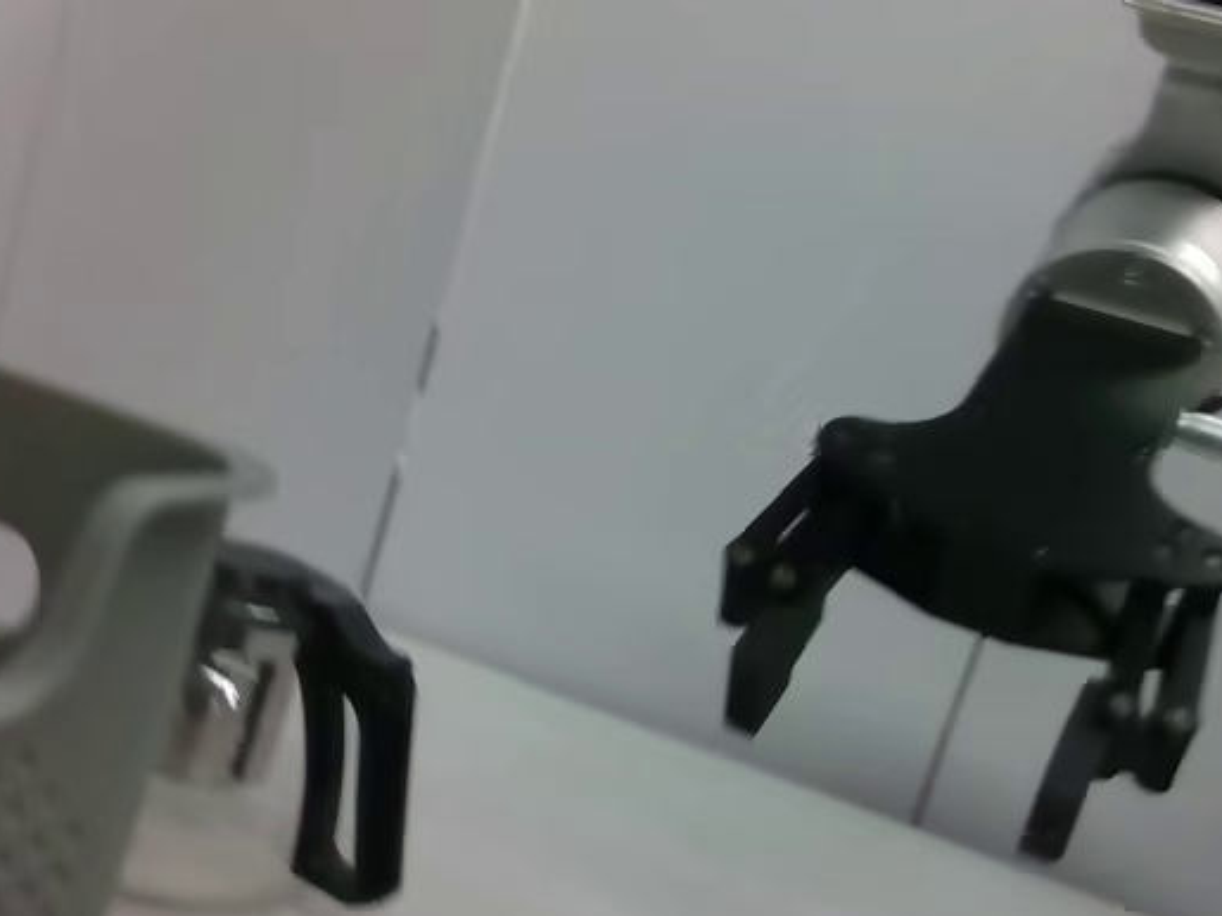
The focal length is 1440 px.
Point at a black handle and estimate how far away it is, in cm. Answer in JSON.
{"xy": [345, 663], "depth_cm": 49.6}
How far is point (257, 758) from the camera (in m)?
0.532
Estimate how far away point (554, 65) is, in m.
0.877
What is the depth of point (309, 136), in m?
0.739
